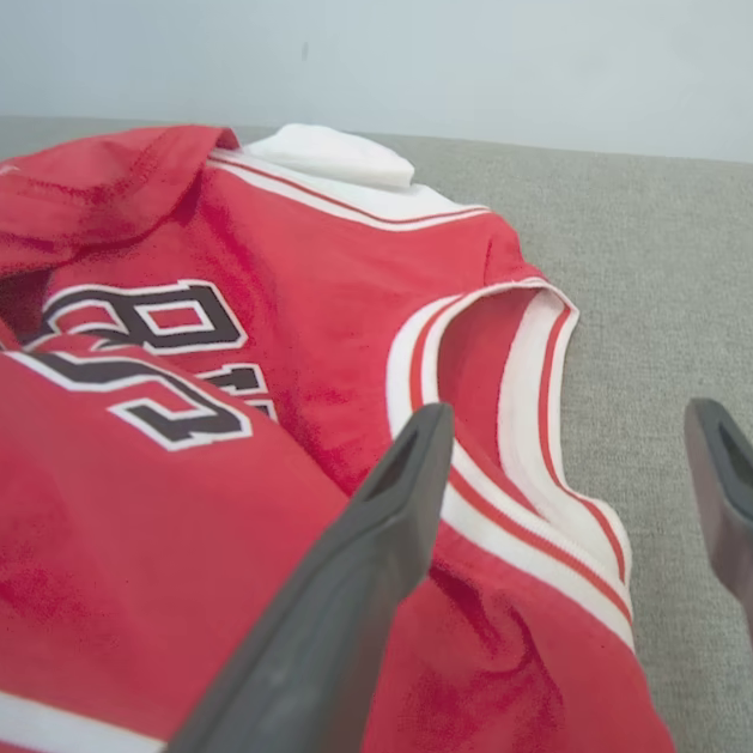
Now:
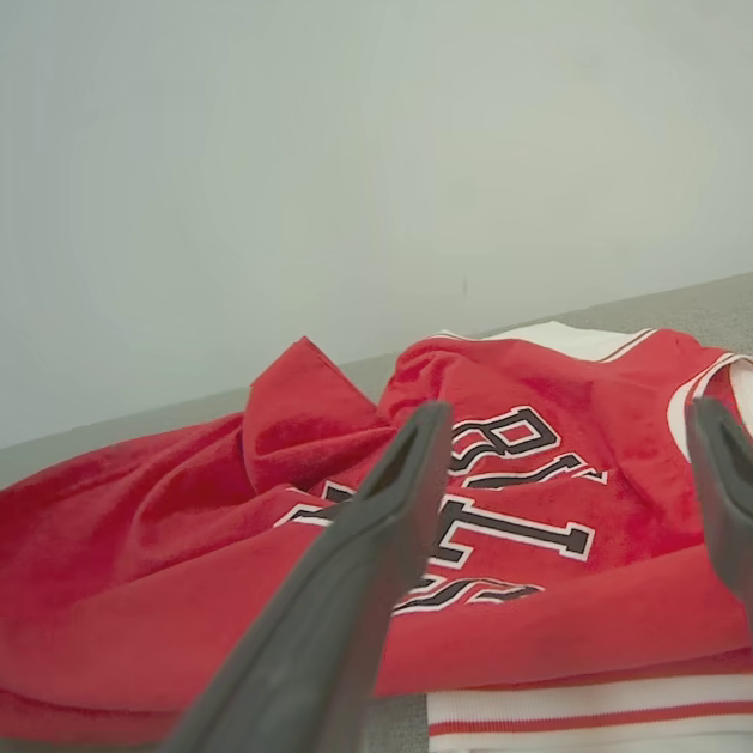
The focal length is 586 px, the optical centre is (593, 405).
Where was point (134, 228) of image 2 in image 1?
out of view
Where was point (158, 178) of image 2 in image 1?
out of view
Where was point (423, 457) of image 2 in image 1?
on the gripper
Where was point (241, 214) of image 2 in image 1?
out of view
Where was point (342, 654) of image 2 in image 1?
on the gripper
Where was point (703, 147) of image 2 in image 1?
out of view
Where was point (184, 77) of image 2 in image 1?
out of view
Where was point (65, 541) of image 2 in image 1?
out of view
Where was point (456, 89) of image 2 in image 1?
out of view
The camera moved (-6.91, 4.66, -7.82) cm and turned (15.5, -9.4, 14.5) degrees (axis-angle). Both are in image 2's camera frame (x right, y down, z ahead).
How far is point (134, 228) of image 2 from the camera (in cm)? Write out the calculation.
Same point in image 1: out of view, so can't triangulate
Estimated depth ≈ 62.0 cm
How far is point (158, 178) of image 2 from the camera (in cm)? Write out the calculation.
Same point in image 1: out of view, so can't triangulate
Estimated depth ≈ 59.5 cm
